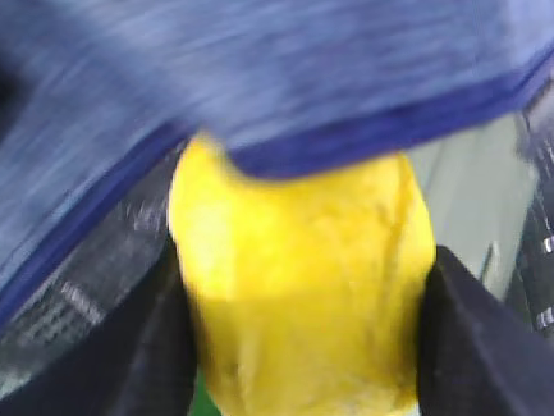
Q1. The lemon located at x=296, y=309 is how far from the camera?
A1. Approximately 9.8 cm.

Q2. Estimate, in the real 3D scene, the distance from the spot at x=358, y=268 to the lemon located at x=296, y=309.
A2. Just about 1.1 cm.

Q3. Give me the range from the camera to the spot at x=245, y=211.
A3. Close to 9.7 cm.

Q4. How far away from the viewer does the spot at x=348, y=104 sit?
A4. Looks like 9.4 cm.

